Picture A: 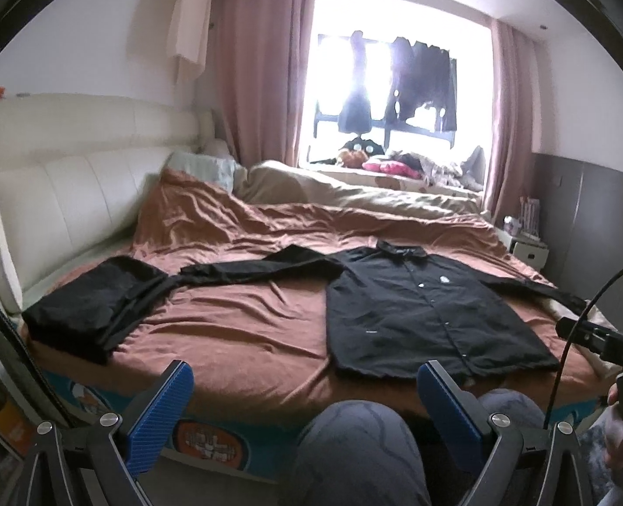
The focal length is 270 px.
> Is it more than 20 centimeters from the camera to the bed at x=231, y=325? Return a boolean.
true
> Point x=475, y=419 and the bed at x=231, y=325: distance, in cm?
46.2
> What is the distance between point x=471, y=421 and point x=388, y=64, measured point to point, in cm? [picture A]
265.7
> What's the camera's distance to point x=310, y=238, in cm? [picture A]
102.0
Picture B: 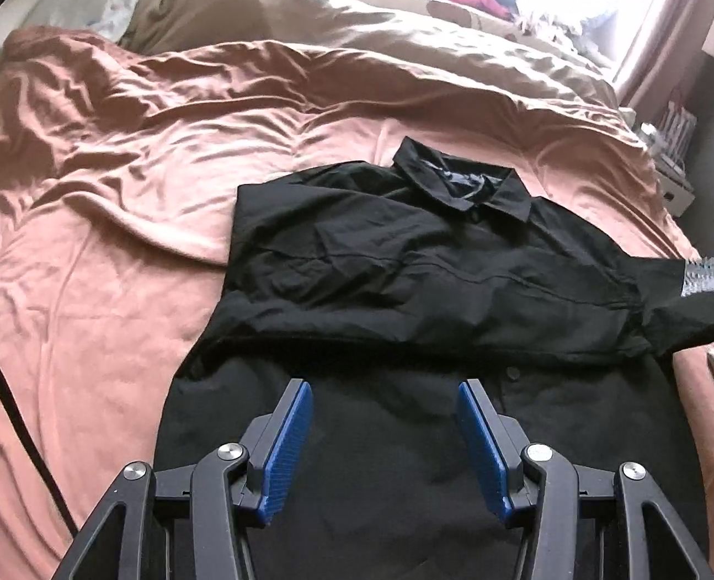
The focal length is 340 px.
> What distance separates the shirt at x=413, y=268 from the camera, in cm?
28.4
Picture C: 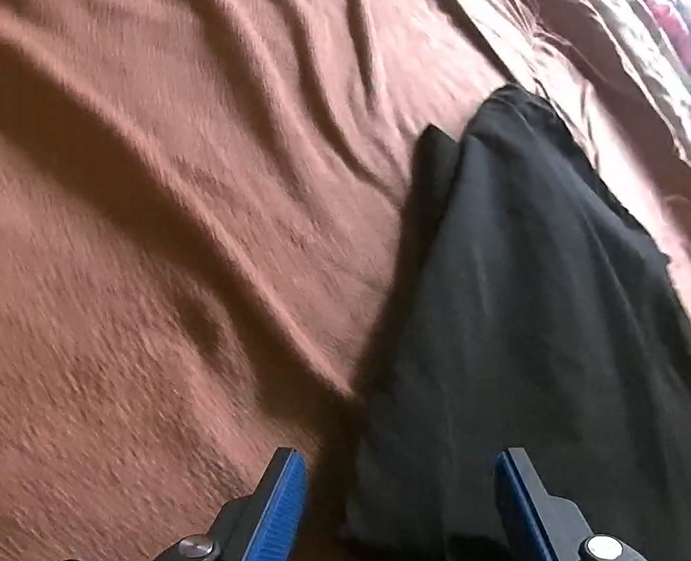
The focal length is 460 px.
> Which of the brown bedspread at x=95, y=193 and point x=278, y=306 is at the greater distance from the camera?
point x=278, y=306
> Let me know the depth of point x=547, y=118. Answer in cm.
30.2
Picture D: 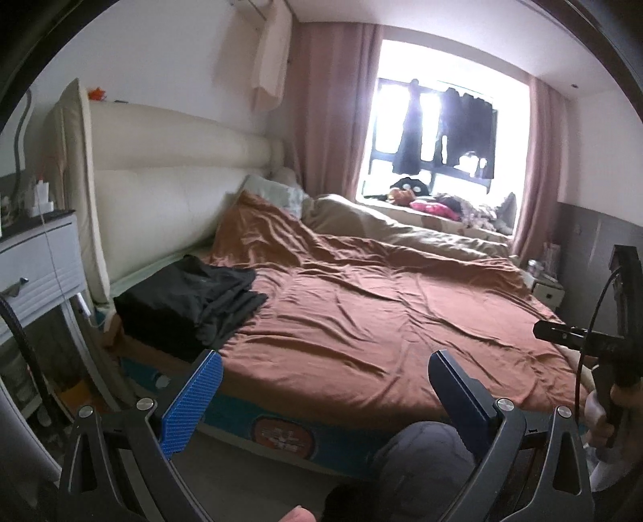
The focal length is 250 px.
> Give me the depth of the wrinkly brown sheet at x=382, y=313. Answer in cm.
72.2
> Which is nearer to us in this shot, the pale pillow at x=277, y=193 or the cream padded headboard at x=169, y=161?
cream padded headboard
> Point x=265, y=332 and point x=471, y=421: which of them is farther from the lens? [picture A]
point x=265, y=332
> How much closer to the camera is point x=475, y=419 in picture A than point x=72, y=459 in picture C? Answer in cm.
3.1
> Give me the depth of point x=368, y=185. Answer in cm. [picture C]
20.0
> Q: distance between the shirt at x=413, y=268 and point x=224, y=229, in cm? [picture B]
18.8
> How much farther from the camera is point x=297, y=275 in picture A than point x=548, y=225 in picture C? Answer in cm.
48.2
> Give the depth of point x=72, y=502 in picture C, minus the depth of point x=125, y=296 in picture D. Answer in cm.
-30.3
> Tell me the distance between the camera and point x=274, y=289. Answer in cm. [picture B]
26.5
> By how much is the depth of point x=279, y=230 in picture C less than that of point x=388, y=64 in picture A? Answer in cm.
177.0
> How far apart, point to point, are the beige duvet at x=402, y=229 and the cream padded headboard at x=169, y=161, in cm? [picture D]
131.3
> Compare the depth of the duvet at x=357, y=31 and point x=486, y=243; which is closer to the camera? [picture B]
point x=486, y=243
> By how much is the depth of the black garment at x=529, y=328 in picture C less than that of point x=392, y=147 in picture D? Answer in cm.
199.8
